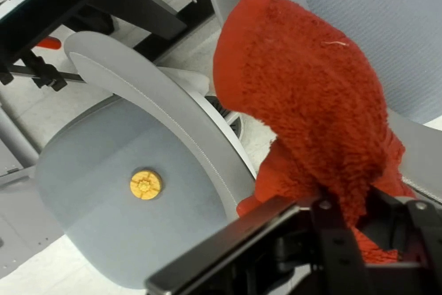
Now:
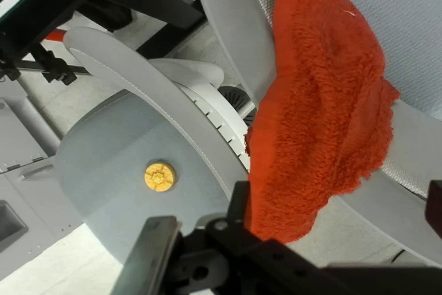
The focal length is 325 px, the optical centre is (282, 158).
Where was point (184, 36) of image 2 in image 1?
[167, 46]
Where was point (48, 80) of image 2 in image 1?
[39, 85]
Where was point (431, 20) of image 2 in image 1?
[406, 33]
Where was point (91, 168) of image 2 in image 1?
[73, 177]
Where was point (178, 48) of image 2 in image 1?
[161, 58]
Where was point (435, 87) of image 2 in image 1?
[412, 94]
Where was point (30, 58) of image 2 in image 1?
[21, 63]
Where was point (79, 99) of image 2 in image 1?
[57, 109]
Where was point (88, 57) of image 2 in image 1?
[89, 60]
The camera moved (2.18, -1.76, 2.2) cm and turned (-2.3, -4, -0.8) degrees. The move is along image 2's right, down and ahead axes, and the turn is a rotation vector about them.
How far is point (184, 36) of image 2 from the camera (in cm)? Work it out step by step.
In image 1: (167, 46)
Lens distortion: small
Without the rotation = (167, 46) rotated by (2.3, 4, 0.8) degrees = (192, 32)
Parallax in x = 192 - 184 = 8 px, too small to triangulate
Estimated depth ≈ 105.2 cm
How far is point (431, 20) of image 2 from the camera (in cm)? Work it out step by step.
In image 1: (406, 33)
Lens distortion: small
Without the rotation = (406, 33) rotated by (2.3, 4, 0.8) degrees = (437, 16)
Parallax in x = 437 - 431 = 6 px, too small to triangulate
Estimated depth ≈ 58.9 cm
